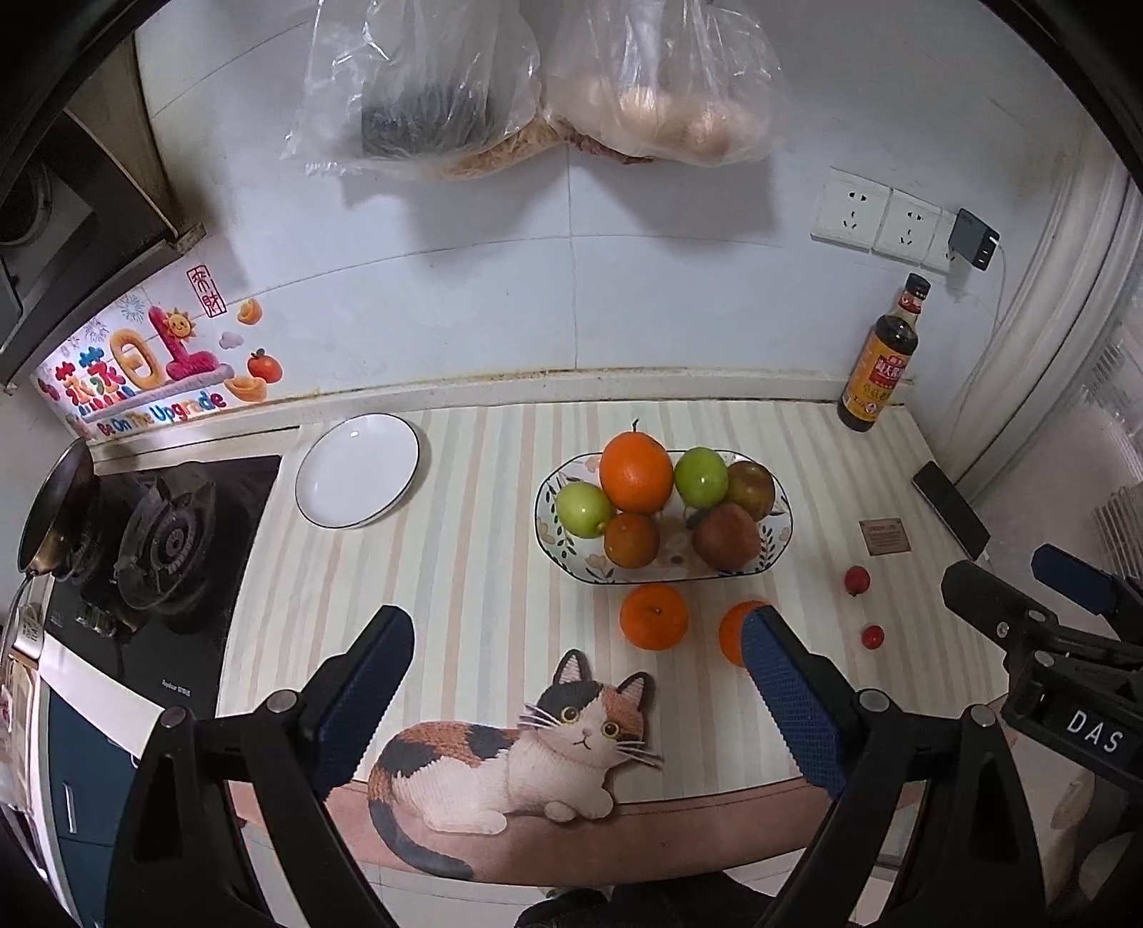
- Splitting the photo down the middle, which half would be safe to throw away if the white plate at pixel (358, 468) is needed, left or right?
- Right.
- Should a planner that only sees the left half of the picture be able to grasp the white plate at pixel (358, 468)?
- Yes.
